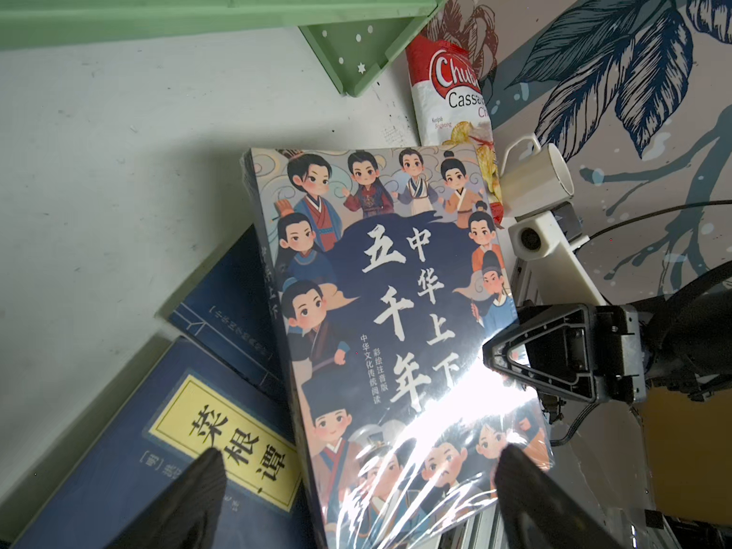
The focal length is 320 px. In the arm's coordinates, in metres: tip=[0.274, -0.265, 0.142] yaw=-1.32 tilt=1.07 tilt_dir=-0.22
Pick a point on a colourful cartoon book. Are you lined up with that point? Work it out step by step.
Colourful cartoon book: at (388, 289)
Spot straight below the gripper: (212, 452)
Offset right in the image ≈ 0.071 m
Offset up in the image ≈ 0.087 m
Image right, in the arm's axes = (cos(yaw), sin(yaw)) = (cos(-1.32), sin(-1.32)) = (0.248, -0.969)
Image up, in the arm's axes = (-sin(yaw), cos(yaw)) = (0.969, 0.248)
Move = offset right · image right + offset up · image up = 0.071 · (0.248, -0.969) + 0.087 · (0.969, 0.248) = (0.102, -0.047) m
Target = tip + move = (0.274, -0.265) + (0.102, -0.047) = (0.376, -0.312) m
Distance to move = √(0.102² + (-0.047)²) = 0.112 m
Lined up (within 0.02 m)? 0.112 ≥ 0.02, so no
